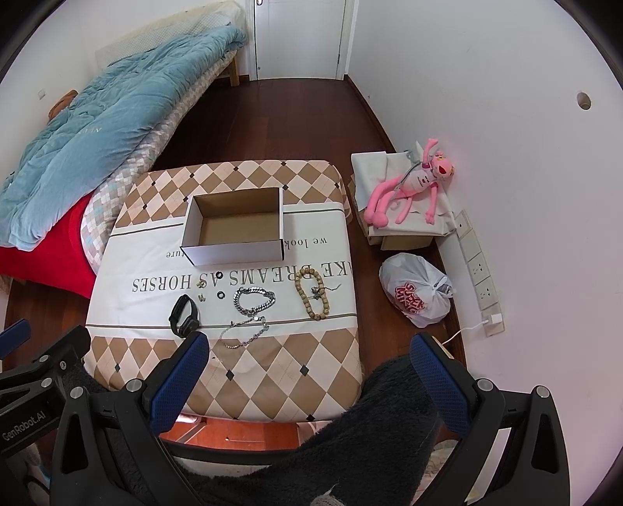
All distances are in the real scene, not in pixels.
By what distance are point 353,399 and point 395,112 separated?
1.402 meters

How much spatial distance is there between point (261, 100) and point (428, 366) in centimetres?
210.1

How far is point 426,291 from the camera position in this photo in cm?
71.3

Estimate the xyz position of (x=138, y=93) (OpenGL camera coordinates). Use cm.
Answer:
(-61.3, 61.1, -52.2)

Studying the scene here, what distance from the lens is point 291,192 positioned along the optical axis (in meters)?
0.522

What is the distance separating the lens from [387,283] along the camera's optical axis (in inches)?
32.50

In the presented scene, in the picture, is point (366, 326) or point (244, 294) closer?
point (244, 294)

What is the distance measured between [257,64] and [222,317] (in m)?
2.426

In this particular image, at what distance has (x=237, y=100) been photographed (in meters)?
1.607

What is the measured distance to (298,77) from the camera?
6.180 ft

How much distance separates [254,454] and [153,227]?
0.516 metres

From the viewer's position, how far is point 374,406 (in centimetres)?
29.7

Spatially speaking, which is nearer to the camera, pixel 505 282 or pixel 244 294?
pixel 244 294

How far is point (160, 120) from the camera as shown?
25.30 inches

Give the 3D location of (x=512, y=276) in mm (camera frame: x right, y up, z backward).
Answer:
(588, -34, -509)

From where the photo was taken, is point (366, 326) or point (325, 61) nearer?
point (366, 326)

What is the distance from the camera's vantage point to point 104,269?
0.407 meters

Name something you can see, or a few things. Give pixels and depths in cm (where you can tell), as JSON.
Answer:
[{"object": "wooden bead bracelet", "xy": [312, 294]}, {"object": "pink plush toy", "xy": [413, 183], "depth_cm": 82.9}, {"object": "white plastic bag", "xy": [417, 290], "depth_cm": 71.0}, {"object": "empty white cardboard box", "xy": [238, 230], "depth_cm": 46.9}, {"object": "thin chain", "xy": [245, 331]}, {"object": "silver chain bracelet", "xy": [255, 301]}]
